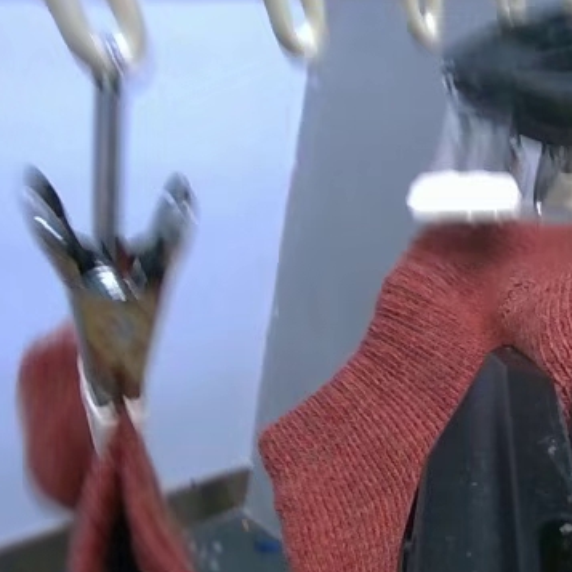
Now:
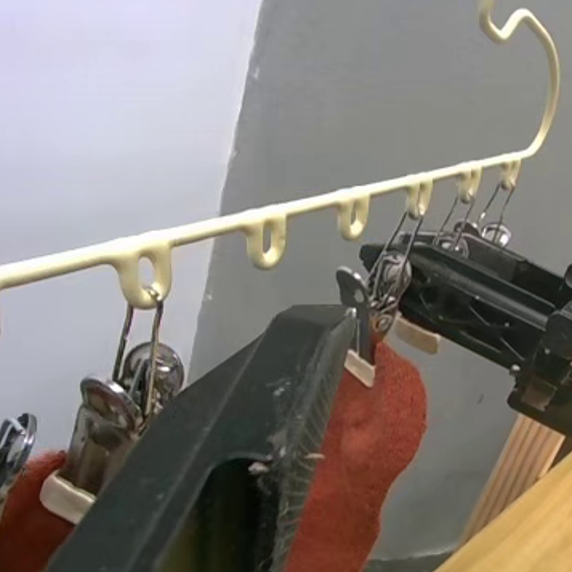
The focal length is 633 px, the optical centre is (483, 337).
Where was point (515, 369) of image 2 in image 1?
moved
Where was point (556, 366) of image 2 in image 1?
moved
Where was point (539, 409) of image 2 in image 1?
moved
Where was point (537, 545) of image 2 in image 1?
out of view
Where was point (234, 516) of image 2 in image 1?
on the gripper
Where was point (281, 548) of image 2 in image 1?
on the gripper
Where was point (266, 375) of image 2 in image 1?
on the gripper
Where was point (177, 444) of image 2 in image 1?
on the gripper
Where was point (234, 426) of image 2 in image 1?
on the gripper
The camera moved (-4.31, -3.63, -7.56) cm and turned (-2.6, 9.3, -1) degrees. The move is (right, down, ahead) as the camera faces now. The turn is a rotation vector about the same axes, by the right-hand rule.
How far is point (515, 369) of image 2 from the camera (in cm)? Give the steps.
Match in image 1: it moved, so can't triangulate
Depth by eye ≈ 20.0 cm
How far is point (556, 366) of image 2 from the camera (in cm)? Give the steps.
Match in image 1: it moved, so can't triangulate
Depth by eye ≈ 19.4 cm
